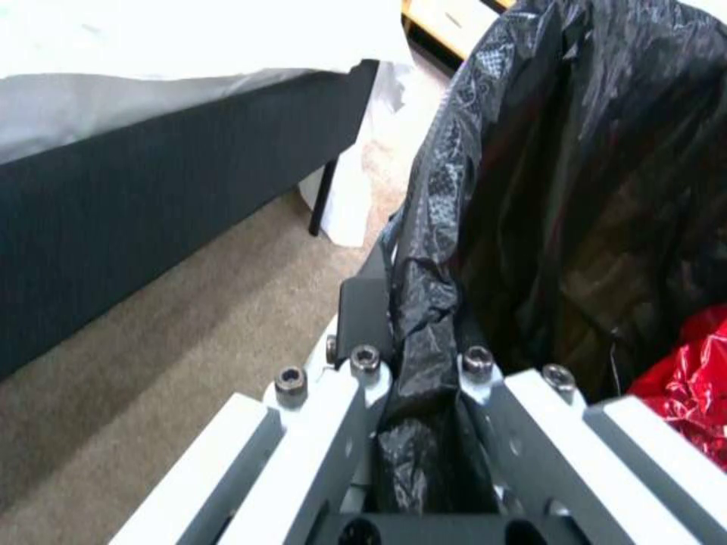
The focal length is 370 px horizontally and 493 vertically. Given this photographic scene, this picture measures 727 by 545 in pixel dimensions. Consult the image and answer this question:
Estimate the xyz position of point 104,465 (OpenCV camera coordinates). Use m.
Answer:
(-0.348, 0.197, 0.488)

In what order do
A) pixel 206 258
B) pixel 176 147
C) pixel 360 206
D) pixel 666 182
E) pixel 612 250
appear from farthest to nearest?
pixel 360 206 > pixel 206 258 > pixel 176 147 > pixel 612 250 > pixel 666 182

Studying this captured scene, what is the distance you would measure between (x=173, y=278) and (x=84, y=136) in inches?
15.87

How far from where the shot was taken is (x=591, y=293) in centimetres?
21.5

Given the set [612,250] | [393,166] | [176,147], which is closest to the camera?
[612,250]

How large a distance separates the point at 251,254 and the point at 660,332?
0.716 meters

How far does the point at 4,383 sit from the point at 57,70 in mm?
451

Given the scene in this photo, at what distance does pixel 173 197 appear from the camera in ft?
1.406

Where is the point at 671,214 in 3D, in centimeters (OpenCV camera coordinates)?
(16.1, -2.2, 19.1)

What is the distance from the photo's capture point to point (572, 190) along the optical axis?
0.599ft

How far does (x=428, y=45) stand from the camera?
2.175 m

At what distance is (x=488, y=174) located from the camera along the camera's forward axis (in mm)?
161

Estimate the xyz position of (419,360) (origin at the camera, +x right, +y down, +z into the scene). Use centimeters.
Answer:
(1.5, 1.8, 9.7)

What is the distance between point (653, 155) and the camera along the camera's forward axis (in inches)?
7.09

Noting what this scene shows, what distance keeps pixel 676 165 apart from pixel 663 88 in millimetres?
37

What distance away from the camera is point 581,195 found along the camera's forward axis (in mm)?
187

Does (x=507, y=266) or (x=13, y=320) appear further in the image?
(x=13, y=320)

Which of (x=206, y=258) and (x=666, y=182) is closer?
(x=666, y=182)

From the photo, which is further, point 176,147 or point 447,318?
point 176,147

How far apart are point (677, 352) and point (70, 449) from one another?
64.4 cm

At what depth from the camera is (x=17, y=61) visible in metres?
0.212

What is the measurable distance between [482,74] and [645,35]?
7.8cm

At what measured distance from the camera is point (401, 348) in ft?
0.327
